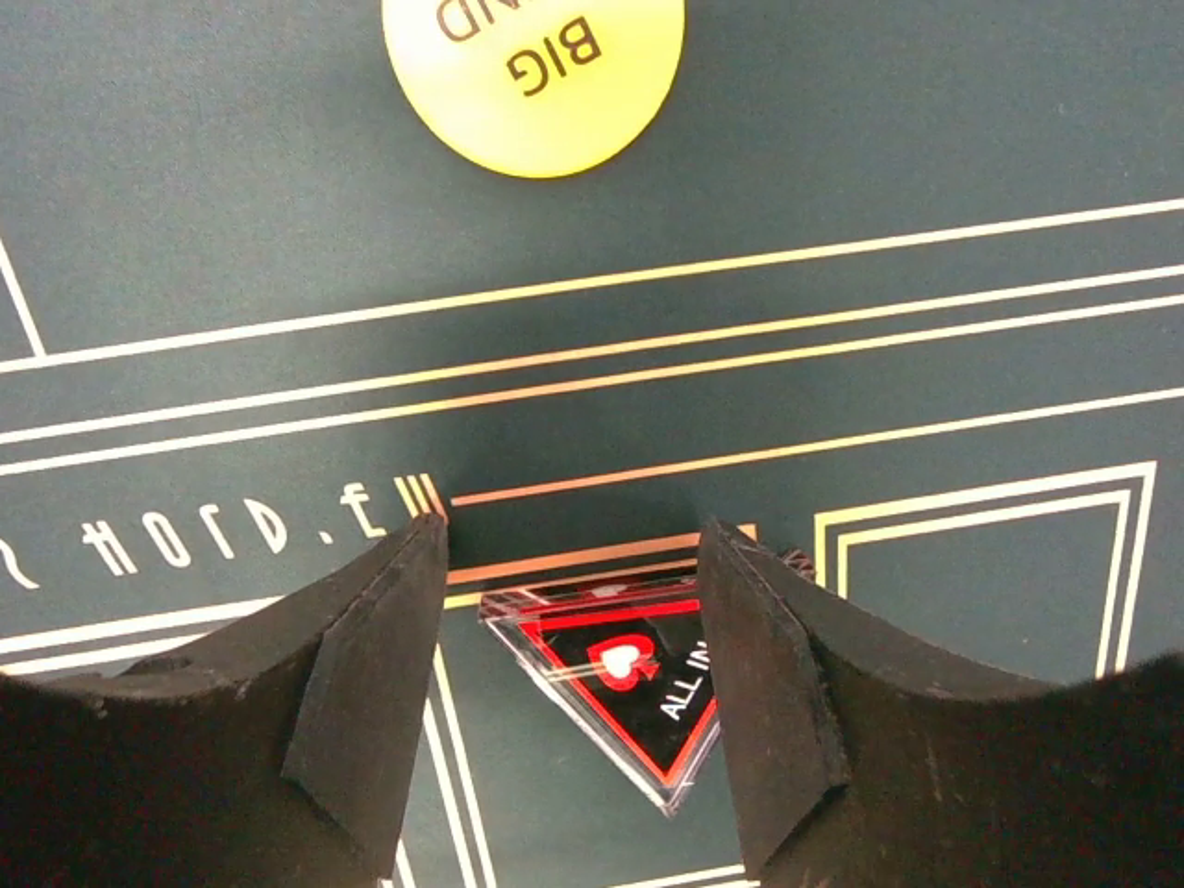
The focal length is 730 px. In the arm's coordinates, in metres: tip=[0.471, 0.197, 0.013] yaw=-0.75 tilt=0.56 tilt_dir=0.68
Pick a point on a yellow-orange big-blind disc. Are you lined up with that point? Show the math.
Yellow-orange big-blind disc: pixel (533, 65)
Where the gripper would land: (572, 526)
Error right in the picture: about -0.008 m
Error up in the picture: about 0.086 m
Picture right, in the arm's axes = (cos(yaw), sin(yaw)) = (cos(-0.75), sin(-0.75)) = (0.732, -0.682)
Picture up, in the arm's axes = (-sin(yaw), cos(yaw)) = (0.682, 0.732)
Move = error right * picture right + error up * picture up = -0.008 * (0.732, -0.682) + 0.086 * (0.682, 0.732) = (0.053, 0.068) m
Goal = tip + move = (0.471, 0.197) + (0.053, 0.068) = (0.524, 0.265) m
Length of the move = sqrt(0.053^2 + 0.068^2) = 0.086 m
Lined up (within 0.02 m)? 0.086 >= 0.02, so no
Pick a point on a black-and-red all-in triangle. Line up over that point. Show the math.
Black-and-red all-in triangle: pixel (629, 676)
Where the gripper would land: (572, 526)
Error right in the picture: about 0.011 m
Error up in the picture: about -0.031 m
Picture right, in the arm's axes = (cos(yaw), sin(yaw)) = (cos(-0.75), sin(-0.75)) = (0.732, -0.682)
Picture up, in the arm's axes = (-sin(yaw), cos(yaw)) = (0.682, 0.732)
Move = error right * picture right + error up * picture up = 0.011 * (0.732, -0.682) + (-0.031) * (0.682, 0.732) = (-0.013, -0.030) m
Goal = tip + move = (0.471, 0.197) + (-0.013, -0.030) = (0.458, 0.167) m
Length of the move = sqrt((-0.013)^2 + (-0.030)^2) = 0.033 m
Already lined up (within 0.02 m)? 0.033 >= 0.02, so no
